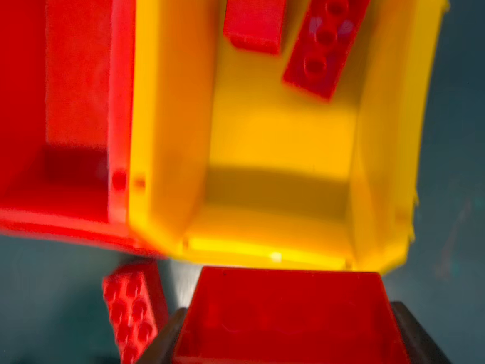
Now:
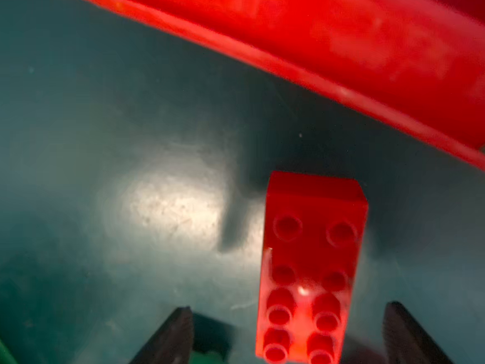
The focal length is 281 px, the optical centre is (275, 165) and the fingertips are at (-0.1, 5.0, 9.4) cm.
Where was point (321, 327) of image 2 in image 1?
[138, 338]
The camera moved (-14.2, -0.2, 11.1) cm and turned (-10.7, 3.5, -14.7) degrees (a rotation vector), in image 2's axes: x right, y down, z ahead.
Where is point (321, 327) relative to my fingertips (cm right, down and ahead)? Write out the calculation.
Same point in image 1: (138, 338)
Lens distortion: small
Without the rotation = (138, 338) rotated by (10.7, -3.5, 14.7) degrees = (97, 238)
Parallax in x = 97 - 321 = -224 px
Pixels from centre = 97 - 275 = -178 px
Depth = (focal length * move right - pixels from centre * move ahead) / parallax = (281 * (-14.2) - (-178) * 11.1) / (-224) = (-3990.2 - (-1975.8)) / (-224) = -2014.4 / (-224) = 9.0 cm
Right of the camera ≈ 1.5 cm
Down from the camera ≈ 4.9 cm
From the fingertips = (right, down, depth) - fingertips = (1.5, 4.9, 9.0) - (-0.1, 5.0, 9.4) = (1.6, -0.1, -0.4) cm
Would the fingertips close on that exact spot? yes
